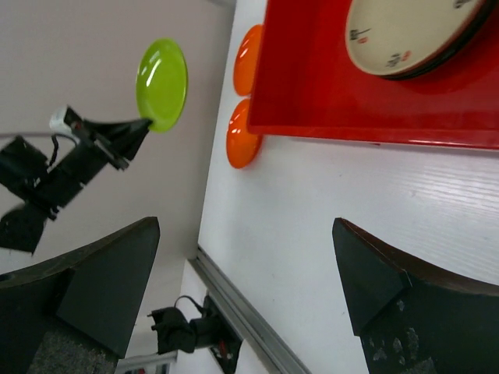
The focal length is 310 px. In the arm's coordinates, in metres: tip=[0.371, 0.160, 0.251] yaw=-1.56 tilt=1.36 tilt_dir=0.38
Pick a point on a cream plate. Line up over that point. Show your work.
Cream plate: pixel (392, 35)
Spot straight below the gripper: (485, 244)
Offset right in the image ≈ -0.032 m
Offset up in the image ≈ 0.223 m
Image right, in the arm's axes = (cos(yaw), sin(yaw)) = (cos(-1.56), sin(-1.56)) = (0.011, -1.000)
Image up, in the arm's axes = (-sin(yaw), cos(yaw)) = (1.000, 0.011)
Move = offset right · image right + offset up · image up = -0.032 · (0.011, -1.000) + 0.223 · (1.000, 0.011) = (0.223, 0.034) m
Target = tip + move = (0.371, 0.160) + (0.223, 0.034) = (0.594, 0.194) m
Distance to move = √(0.223² + 0.034²) = 0.226 m
Lined up to begin with (within 0.02 m)? 0.226 ≥ 0.02, so no
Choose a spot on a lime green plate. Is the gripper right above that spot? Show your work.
Lime green plate: pixel (161, 74)
Spot straight below the gripper: (485, 244)
Offset right in the image ≈ -0.336 m
Offset up in the image ≈ 0.299 m
Image right, in the arm's axes = (cos(yaw), sin(yaw)) = (cos(-1.56), sin(-1.56)) = (0.011, -1.000)
Image up, in the arm's axes = (-sin(yaw), cos(yaw)) = (1.000, 0.011)
Move = offset right · image right + offset up · image up = -0.336 · (0.011, -1.000) + 0.299 · (1.000, 0.011) = (0.295, 0.339) m
Target = tip + move = (0.371, 0.160) + (0.295, 0.339) = (0.666, 0.499) m
Distance to move = √(0.295² + 0.339²) = 0.449 m
Lined up (within 0.02 m)? 0.449 ≥ 0.02, so no
